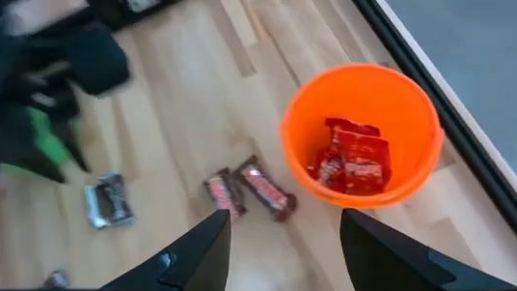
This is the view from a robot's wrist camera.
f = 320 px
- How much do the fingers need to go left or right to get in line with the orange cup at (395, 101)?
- right 13.0 cm
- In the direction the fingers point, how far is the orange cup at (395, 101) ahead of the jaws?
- 24.7 cm
